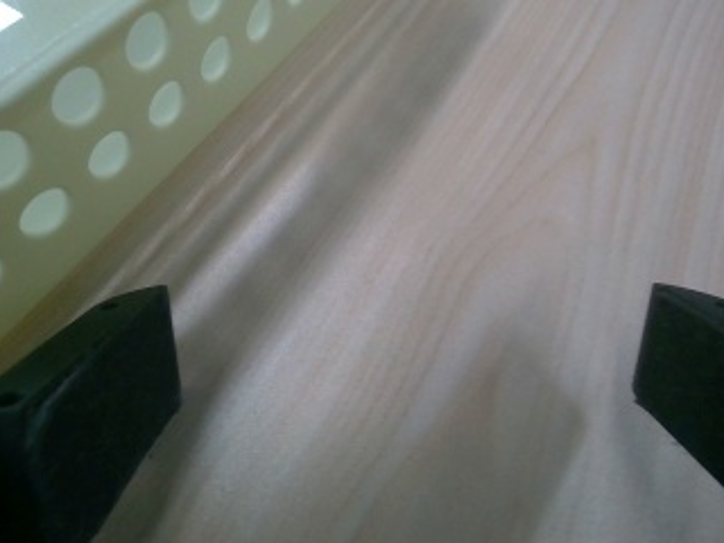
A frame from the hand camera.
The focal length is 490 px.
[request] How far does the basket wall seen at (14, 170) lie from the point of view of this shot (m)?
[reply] approximately 0.071 metres
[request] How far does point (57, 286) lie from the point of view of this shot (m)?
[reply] approximately 0.088 metres
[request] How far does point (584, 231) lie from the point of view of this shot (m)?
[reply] approximately 0.125 metres
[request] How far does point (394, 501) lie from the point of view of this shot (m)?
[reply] approximately 0.095 metres
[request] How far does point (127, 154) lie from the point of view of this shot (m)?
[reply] approximately 0.092 metres
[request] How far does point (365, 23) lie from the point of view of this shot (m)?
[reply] approximately 0.144 metres
